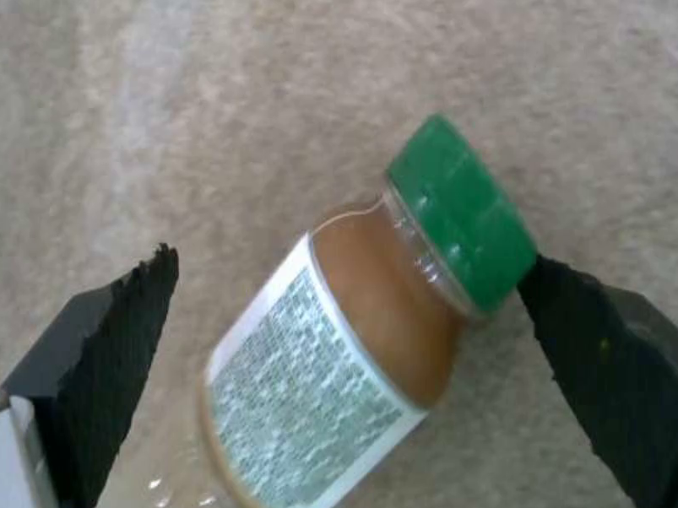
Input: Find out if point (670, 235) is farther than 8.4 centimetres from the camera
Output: Yes
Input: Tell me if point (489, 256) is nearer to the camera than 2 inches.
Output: No
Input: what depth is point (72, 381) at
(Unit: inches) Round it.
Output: 3
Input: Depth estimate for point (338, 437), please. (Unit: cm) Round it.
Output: 10
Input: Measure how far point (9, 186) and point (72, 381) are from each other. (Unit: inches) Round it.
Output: 11
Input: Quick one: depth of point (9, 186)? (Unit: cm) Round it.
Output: 26
